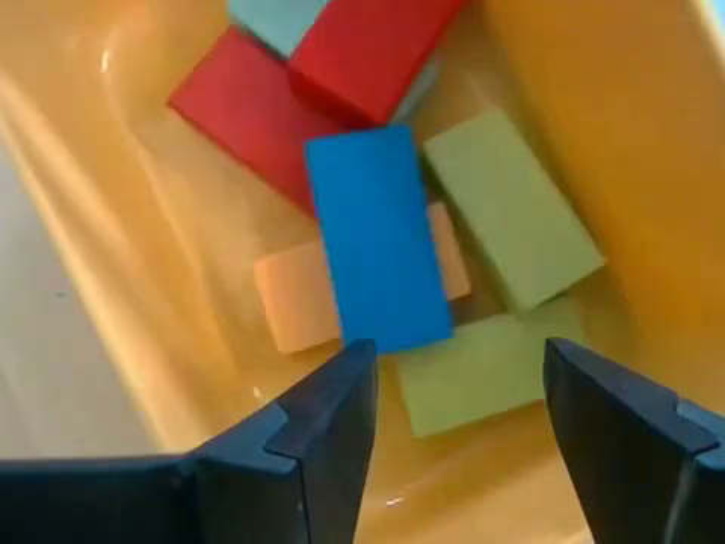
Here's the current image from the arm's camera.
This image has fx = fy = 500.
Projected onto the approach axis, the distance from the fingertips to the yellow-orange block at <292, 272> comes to 0.040 m.
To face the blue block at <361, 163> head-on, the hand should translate 0.028 m left and 0.035 m up.
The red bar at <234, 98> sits 0.105 m from the gripper's fingertips.
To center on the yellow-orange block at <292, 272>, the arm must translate left.
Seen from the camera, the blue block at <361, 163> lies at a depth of 0.142 m.
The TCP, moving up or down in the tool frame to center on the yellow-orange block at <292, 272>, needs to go 0.005 m up.
